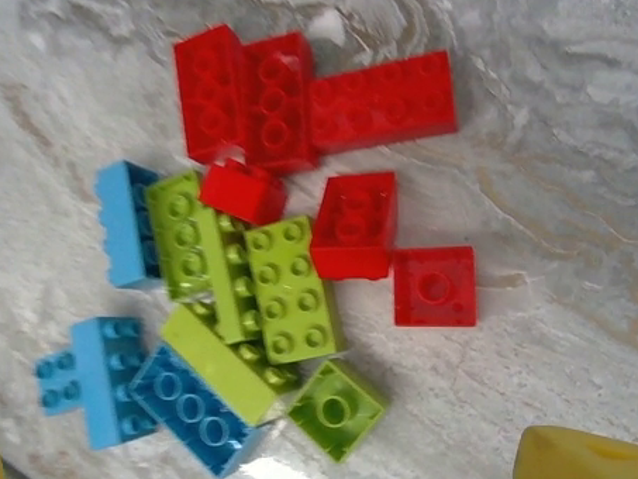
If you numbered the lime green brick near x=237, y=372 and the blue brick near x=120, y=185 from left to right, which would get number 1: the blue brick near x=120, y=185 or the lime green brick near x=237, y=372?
the blue brick

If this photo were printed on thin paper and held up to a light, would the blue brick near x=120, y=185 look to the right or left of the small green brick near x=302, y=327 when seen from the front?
left

